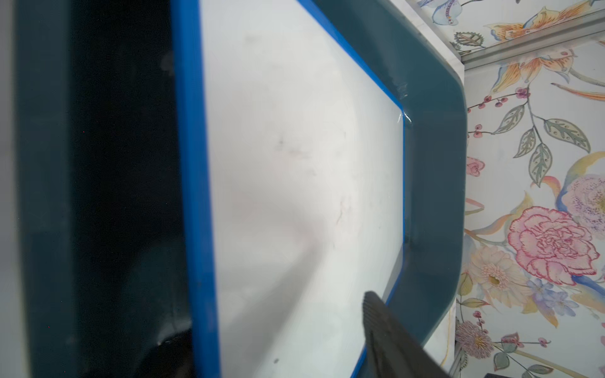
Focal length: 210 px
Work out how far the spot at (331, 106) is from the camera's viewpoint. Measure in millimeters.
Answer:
It's roughly 126 mm from the lens.
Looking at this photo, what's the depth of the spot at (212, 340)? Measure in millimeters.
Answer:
Roughly 77 mm from the viewpoint.
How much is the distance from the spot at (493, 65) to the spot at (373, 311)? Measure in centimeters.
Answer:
That's roughly 72.1 cm.
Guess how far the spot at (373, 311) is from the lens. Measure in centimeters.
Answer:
I'd say 8.6 cm.
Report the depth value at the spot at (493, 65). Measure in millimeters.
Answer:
Close to 533 mm.
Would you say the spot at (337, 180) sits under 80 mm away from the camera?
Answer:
no
